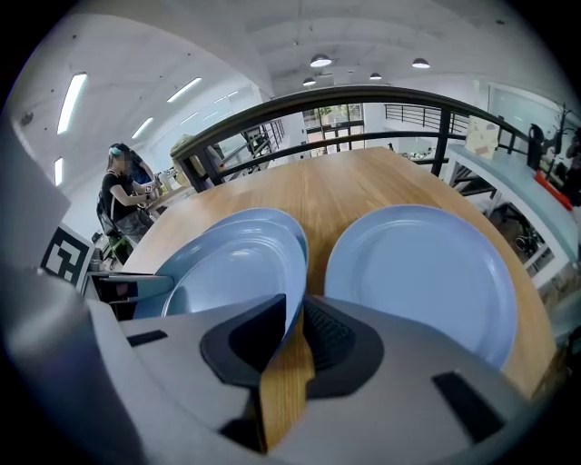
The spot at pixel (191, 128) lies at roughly 344 cm from the camera.
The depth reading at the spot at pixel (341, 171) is 36 cm.
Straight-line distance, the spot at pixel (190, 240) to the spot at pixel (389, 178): 55 cm.
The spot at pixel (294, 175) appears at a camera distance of 42 cm.
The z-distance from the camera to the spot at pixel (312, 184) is 35 cm.
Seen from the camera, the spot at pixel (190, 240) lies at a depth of 32 cm.
